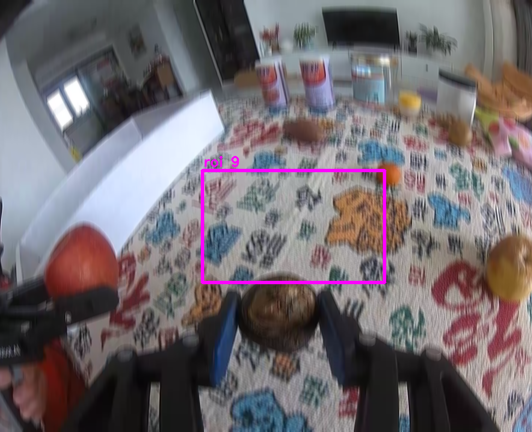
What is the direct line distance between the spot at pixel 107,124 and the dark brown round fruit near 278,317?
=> The vector from the spot at pixel 107,124 to the dark brown round fruit near 278,317 has a length of 563.5 cm.
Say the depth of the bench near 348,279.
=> The estimated depth of the bench near 348,279 from the camera is 18.7 cm.
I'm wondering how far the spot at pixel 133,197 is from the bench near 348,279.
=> The vector from the bench near 348,279 to the spot at pixel 133,197 has a length of 31.4 cm.
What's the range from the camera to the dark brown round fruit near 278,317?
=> The range from the camera to the dark brown round fruit near 278,317 is 9.1 cm.
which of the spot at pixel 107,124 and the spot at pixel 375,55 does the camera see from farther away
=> For the spot at pixel 107,124 versus the spot at pixel 375,55, the deeper object is the spot at pixel 107,124.
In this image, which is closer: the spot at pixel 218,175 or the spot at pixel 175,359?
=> Looking at the spot at pixel 218,175 and the spot at pixel 175,359, the camera sits closer to the spot at pixel 175,359.
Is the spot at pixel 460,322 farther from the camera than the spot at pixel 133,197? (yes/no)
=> No.
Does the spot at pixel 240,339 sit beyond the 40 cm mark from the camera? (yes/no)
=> No.
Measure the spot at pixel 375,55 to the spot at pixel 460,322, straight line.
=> Straight-line distance, the spot at pixel 375,55 to the spot at pixel 460,322: 45.2 cm.
